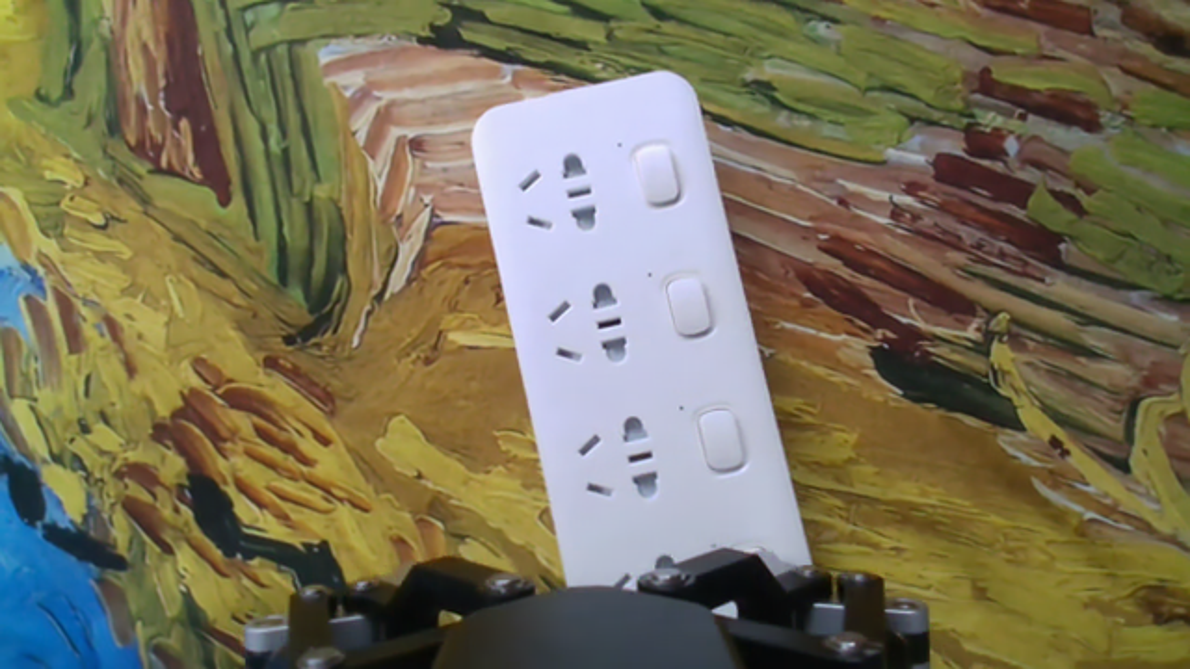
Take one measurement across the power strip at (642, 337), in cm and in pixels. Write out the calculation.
Real size ≈ 7.1 cm
Endpoints: (520, 365), (750, 314)
Apparent size = √((750 − 520)² + (365 − 314)²) = 236 px
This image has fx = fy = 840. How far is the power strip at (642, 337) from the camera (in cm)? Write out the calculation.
Distance from the camera = focal length × real size ÷ apparent size = 840 × 7.1 ÷ 236 = 25.3 cm
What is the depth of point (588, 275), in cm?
25.2
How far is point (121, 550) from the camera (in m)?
0.269
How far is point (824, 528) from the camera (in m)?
0.276
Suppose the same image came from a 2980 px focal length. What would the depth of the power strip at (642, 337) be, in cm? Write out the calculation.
Distance from the camera = focal length × real size ÷ apparent size = 2980 × 7.1 ÷ 236 = 89.7 cm
